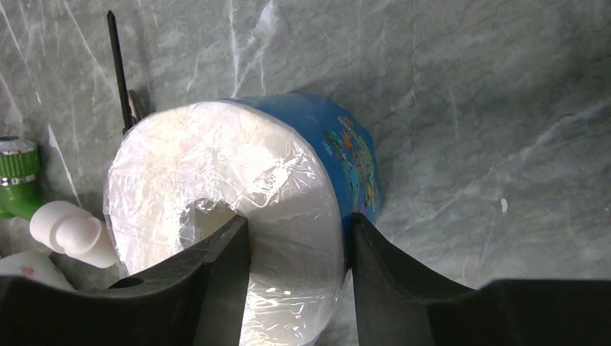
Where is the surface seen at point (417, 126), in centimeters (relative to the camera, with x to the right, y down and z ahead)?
(6.8, -2.8, 20.9)

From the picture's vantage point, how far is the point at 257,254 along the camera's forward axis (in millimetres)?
136

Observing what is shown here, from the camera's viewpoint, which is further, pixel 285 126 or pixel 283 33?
pixel 283 33

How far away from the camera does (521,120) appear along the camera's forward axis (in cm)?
19.0

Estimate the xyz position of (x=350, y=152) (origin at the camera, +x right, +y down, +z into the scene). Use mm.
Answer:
(21, -9, 160)

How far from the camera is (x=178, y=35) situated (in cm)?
25.3

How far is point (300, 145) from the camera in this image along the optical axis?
0.400 ft

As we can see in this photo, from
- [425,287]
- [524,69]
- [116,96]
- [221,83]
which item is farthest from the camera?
[116,96]

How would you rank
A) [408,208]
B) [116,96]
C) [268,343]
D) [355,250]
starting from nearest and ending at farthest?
[355,250] → [268,343] → [408,208] → [116,96]

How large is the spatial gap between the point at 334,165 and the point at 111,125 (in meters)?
0.24

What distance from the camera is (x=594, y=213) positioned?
0.19 meters

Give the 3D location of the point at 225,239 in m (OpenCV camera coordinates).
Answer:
(-0.025, 0.020, 0.108)

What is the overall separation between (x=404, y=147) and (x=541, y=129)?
0.243ft

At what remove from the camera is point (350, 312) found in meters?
0.25

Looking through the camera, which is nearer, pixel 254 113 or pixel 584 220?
pixel 254 113

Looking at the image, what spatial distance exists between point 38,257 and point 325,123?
1.034 ft

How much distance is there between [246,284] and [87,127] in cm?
25.2

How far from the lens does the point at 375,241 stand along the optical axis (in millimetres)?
105

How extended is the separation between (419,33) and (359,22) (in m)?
0.04

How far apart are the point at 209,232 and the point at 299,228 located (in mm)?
40

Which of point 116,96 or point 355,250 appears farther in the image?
point 116,96

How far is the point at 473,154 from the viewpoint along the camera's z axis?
202 millimetres

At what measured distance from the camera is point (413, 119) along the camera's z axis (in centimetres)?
21.0
